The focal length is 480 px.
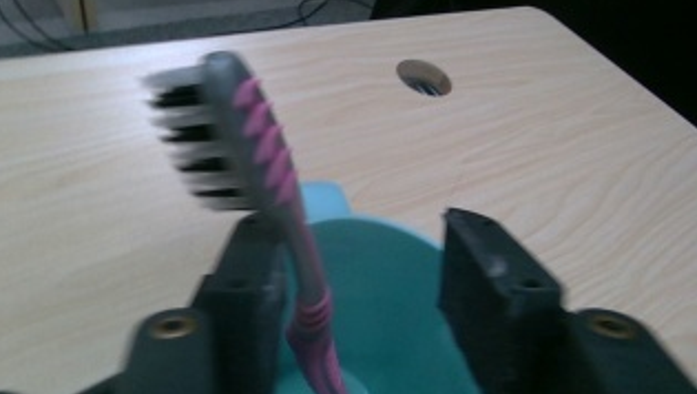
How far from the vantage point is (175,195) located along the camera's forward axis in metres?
0.26

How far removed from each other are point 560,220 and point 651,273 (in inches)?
2.64

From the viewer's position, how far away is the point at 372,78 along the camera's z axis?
39.0 cm

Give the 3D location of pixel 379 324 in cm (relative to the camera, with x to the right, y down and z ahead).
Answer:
(1.2, 5.0, 18.8)

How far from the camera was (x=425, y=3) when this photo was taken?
1.39m

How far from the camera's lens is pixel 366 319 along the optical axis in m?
0.19

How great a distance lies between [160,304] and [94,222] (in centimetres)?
5.9

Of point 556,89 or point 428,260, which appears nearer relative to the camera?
point 428,260

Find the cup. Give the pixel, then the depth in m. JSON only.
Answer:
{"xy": [403, 317], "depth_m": 0.179}

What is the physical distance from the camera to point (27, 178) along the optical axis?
244 mm

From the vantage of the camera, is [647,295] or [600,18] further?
[600,18]

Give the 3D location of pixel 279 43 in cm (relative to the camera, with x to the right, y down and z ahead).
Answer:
(-5.6, -12.3, 38.7)

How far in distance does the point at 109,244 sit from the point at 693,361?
33.7 centimetres

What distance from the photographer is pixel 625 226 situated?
14.01 inches

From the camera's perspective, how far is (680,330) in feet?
1.00

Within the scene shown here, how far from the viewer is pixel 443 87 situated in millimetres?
416

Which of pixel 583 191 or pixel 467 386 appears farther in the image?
pixel 583 191

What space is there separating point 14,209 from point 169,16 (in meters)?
1.40
